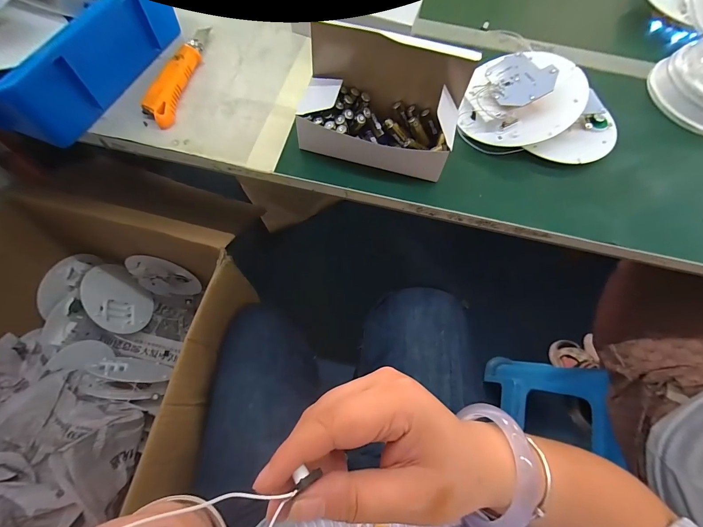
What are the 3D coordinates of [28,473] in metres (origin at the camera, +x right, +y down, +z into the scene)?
(-0.484, 0.314, 0.476)

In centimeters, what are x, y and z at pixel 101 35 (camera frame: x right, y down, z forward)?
(-27.0, -24.7, 34.4)

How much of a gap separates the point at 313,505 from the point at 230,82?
46.5 centimetres

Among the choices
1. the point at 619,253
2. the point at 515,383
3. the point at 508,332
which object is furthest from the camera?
the point at 508,332

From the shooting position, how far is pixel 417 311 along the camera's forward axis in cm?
48.4

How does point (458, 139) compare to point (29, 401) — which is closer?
point (458, 139)

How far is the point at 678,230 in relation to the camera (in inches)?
14.87

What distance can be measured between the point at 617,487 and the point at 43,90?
0.598 metres

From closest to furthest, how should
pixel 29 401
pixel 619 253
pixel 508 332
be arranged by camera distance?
pixel 619 253, pixel 29 401, pixel 508 332

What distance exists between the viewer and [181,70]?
401 mm

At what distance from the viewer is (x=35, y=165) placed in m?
0.914

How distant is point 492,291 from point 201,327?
92.0 centimetres

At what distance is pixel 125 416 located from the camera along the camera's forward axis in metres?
0.509

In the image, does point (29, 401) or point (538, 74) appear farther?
point (29, 401)

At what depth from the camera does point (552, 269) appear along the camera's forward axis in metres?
0.962

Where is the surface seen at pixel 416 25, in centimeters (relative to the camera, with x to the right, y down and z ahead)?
(9.8, -35.7, 47.6)

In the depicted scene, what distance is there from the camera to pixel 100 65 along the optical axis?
353 mm

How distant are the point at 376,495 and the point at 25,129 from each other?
483 mm

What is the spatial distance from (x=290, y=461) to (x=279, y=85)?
17.18 inches

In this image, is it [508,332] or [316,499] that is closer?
[316,499]

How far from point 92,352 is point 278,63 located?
619 millimetres

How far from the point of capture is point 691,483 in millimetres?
409

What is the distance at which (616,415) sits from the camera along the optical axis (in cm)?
55.4
